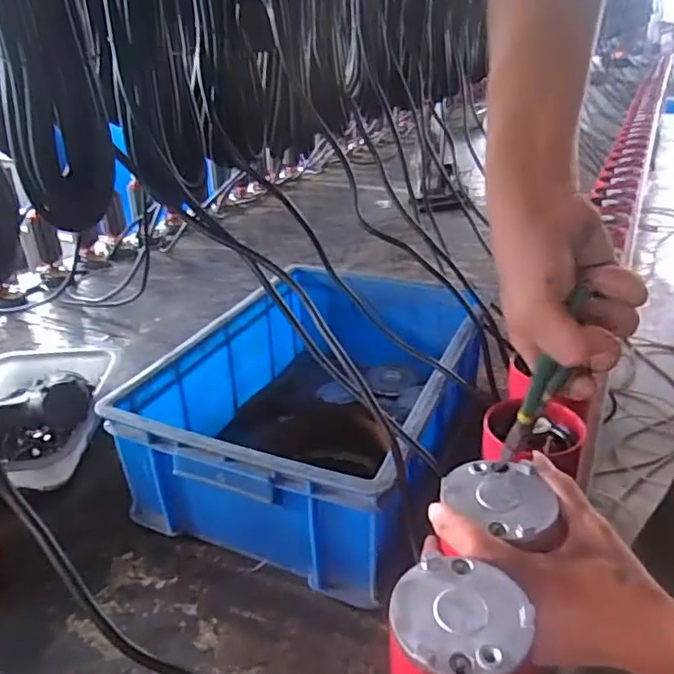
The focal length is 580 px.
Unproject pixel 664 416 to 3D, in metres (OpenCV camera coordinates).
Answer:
(1.200, 0.292, 2.126)

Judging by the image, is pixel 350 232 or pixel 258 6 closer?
pixel 258 6

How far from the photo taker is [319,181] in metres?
1.925

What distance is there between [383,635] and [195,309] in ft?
2.421

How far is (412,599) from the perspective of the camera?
0.326m

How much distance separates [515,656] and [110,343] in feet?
2.822

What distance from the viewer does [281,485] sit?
18.79 inches

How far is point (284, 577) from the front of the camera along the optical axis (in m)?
0.547

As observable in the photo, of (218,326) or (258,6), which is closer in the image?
(258,6)

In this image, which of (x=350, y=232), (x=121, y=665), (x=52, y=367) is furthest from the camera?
(x=350, y=232)

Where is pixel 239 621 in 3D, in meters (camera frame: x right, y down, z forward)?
(-0.086, 0.251, 0.510)

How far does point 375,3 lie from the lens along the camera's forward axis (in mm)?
734

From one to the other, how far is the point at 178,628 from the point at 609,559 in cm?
36.0

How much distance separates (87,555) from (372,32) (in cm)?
71.2

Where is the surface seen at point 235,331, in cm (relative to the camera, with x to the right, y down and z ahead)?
(-12.8, -0.7, 72.7)

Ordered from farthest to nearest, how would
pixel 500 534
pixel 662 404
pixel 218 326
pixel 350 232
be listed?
pixel 662 404 > pixel 350 232 > pixel 218 326 > pixel 500 534

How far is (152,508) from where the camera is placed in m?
0.597

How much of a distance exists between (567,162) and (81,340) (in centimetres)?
88.4

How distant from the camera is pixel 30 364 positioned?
82.6cm

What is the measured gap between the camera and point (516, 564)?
0.348 metres

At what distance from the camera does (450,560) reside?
348mm

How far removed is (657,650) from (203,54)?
554 mm

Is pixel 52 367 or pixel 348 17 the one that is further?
pixel 52 367
